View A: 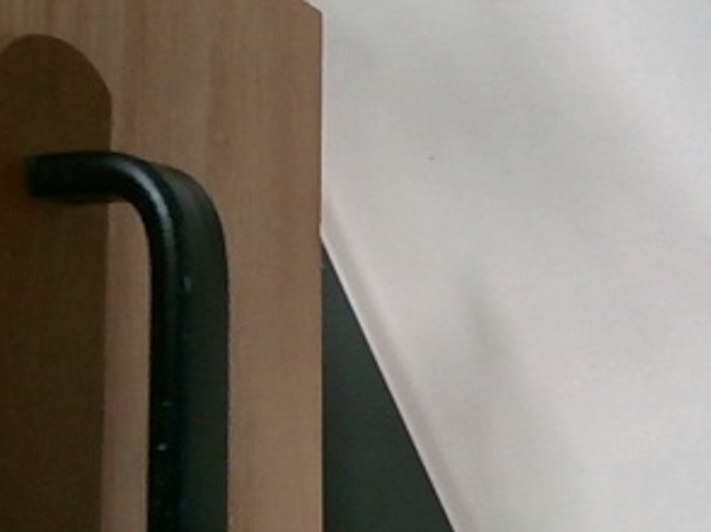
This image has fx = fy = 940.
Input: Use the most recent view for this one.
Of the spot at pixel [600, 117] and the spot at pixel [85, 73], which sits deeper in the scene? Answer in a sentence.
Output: The farther one is the spot at pixel [600, 117].
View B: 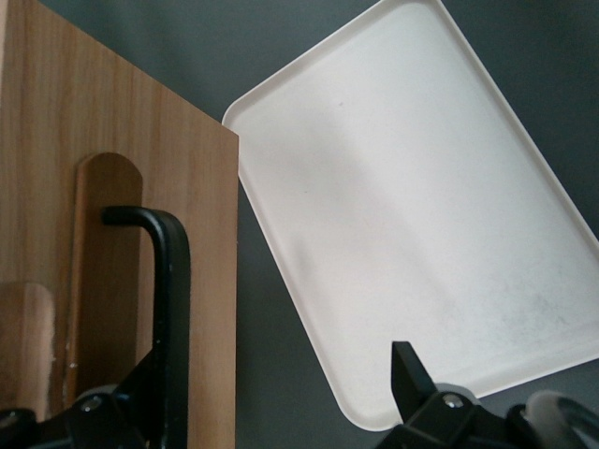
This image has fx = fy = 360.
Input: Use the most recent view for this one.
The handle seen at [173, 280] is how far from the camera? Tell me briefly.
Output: Close to 12.6 centimetres.
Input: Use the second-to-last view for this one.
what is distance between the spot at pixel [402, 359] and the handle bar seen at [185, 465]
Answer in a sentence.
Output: I get 28.4 centimetres.
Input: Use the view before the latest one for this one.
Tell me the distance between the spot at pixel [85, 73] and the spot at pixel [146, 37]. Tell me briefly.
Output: Around 2.8 centimetres.
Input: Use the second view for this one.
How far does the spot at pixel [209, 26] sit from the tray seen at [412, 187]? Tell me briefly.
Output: Straight line: 32.6 centimetres.
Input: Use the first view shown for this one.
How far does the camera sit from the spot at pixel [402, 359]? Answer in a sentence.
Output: Its depth is about 42.0 centimetres.
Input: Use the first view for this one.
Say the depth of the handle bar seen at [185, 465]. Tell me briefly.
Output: Close to 14.1 centimetres.
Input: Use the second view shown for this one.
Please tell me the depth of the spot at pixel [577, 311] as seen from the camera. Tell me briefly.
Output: Depth: 30.4 centimetres.
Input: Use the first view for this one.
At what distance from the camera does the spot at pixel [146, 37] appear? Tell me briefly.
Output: 20.0 centimetres from the camera.
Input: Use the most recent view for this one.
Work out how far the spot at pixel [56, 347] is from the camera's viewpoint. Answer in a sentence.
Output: The depth is 12.5 centimetres.
